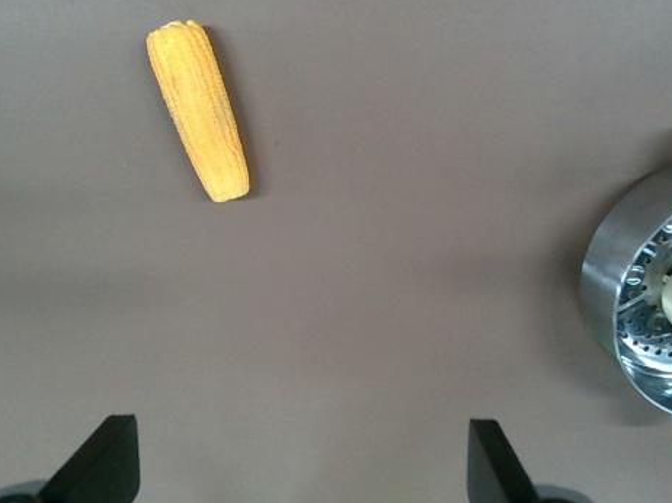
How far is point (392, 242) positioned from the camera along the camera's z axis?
54.5 cm

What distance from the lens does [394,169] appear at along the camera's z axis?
0.521 metres

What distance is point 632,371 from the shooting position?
1.801 feet

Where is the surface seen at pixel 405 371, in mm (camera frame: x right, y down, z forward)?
(73, 125, 594)

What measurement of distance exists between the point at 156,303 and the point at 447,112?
340 mm

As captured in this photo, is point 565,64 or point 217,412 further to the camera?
point 217,412

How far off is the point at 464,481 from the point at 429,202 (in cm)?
33.0

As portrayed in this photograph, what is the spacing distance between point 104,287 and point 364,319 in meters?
0.263

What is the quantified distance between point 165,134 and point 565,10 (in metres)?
0.370

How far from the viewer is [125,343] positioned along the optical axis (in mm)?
590

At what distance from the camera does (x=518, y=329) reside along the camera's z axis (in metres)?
0.575

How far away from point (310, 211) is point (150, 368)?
243mm

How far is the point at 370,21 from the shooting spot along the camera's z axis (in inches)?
18.76

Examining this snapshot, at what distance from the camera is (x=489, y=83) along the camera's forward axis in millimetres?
492

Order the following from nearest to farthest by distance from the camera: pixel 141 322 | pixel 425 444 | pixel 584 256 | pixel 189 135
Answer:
1. pixel 189 135
2. pixel 584 256
3. pixel 141 322
4. pixel 425 444

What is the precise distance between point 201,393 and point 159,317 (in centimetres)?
9.6

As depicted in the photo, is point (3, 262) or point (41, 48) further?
point (3, 262)

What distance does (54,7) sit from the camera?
1.569ft

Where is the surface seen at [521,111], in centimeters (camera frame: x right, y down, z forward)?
(16.8, -12.7, 50.0)

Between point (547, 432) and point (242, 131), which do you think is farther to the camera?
point (547, 432)

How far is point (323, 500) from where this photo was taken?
2.146 ft

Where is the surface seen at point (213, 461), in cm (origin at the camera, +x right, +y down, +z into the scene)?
(-13.7, 23.4, 63.9)

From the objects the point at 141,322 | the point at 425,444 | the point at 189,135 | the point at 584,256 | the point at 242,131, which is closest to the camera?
the point at 189,135
